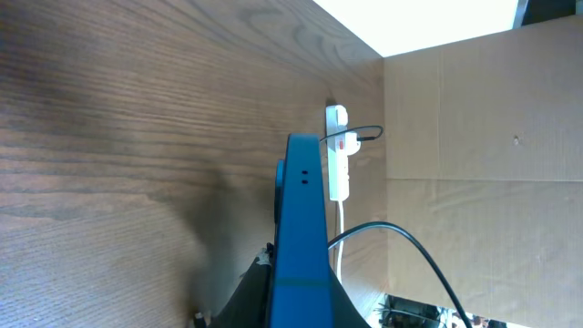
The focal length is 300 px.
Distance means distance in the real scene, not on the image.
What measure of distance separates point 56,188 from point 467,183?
0.950 metres

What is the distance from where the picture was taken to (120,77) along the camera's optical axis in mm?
282

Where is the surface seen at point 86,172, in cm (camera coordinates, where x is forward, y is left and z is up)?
(25.6, 18.2, -0.7)

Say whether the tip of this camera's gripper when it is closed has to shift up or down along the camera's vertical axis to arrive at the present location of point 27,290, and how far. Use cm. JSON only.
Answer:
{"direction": "down", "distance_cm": 6.2}

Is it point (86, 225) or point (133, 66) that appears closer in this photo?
point (86, 225)

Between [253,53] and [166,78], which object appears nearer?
[166,78]

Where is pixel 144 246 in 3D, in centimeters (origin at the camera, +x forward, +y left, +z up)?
(30.0, 15.2, -8.4)

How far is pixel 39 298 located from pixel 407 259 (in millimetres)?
978

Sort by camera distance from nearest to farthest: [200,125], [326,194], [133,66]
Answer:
[133,66] → [200,125] → [326,194]

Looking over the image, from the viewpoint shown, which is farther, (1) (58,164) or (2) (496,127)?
(2) (496,127)

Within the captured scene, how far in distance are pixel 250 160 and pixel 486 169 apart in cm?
73.6

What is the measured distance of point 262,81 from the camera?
1.519ft

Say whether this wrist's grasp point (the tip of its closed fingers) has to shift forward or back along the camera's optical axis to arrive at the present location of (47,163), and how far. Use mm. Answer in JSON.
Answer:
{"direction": "forward", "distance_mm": 139}

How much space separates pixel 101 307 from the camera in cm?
26.5

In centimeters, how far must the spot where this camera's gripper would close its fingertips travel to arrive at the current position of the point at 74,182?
24.1

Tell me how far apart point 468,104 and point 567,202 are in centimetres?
34.7

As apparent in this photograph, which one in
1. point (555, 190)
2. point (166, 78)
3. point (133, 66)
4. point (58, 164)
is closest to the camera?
point (58, 164)

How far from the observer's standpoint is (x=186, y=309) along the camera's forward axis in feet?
1.119

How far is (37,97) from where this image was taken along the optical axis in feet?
0.750

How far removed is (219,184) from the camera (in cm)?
38.7

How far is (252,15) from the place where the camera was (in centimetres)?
44.3

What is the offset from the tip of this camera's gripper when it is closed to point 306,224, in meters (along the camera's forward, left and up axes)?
(-0.014, -0.004, 0.017)

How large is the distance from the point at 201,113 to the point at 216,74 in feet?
0.195

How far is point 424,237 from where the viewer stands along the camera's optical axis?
95.5cm

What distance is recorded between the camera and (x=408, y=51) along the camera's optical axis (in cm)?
93.7

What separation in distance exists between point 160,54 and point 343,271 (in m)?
0.612

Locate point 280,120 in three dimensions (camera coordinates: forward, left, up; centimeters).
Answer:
(50.0, 2.3, 7.3)
